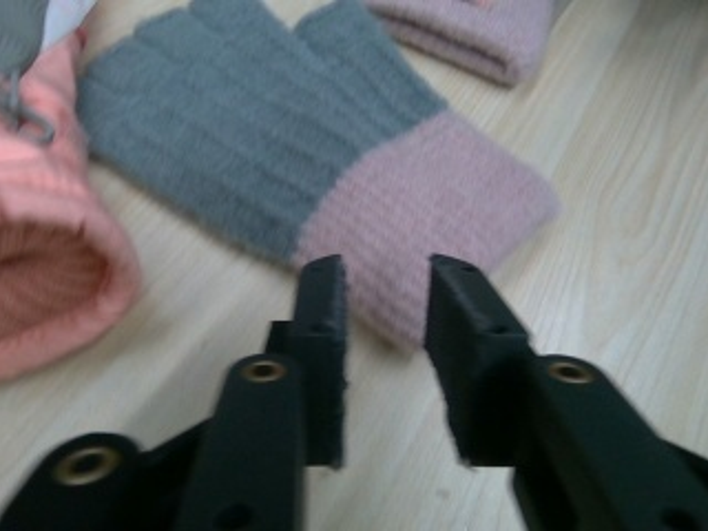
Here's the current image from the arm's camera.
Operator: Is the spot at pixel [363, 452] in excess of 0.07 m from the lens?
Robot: yes
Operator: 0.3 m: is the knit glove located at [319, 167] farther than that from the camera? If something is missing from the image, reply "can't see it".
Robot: no
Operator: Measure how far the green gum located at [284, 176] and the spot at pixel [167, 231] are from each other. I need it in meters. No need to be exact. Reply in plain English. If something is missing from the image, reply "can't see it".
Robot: can't see it
